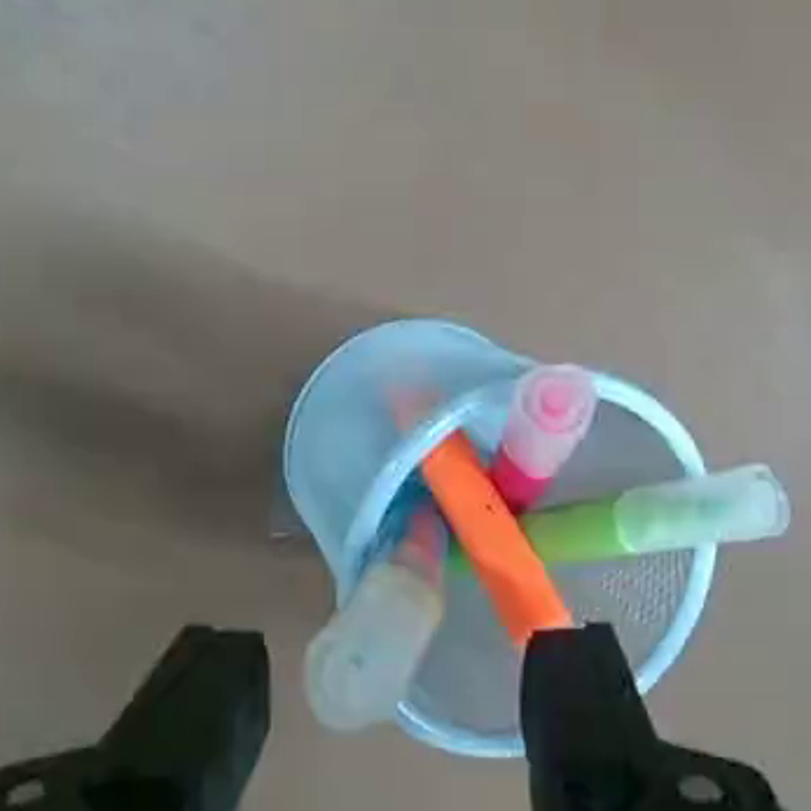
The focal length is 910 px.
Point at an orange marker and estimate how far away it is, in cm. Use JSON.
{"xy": [501, 545], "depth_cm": 21.5}
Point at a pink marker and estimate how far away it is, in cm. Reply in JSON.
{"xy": [548, 424], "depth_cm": 16.7}
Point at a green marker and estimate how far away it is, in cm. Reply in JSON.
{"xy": [650, 517], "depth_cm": 19.2}
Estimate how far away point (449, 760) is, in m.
0.313
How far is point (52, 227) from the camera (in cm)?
23.4
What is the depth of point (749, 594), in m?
0.343
